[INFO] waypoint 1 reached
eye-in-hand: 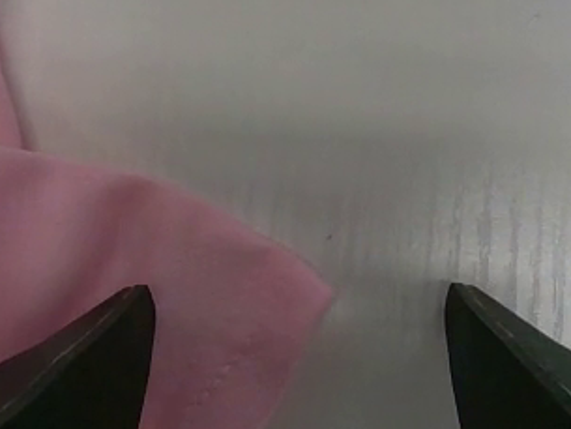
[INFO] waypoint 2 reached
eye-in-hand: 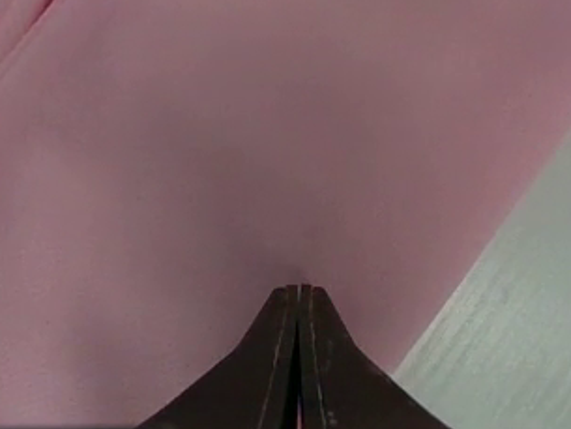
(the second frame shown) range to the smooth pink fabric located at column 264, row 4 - 152 mm
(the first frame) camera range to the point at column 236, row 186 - 155 mm
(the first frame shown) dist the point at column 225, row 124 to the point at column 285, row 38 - 22 mm
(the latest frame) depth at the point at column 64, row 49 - 152 mm
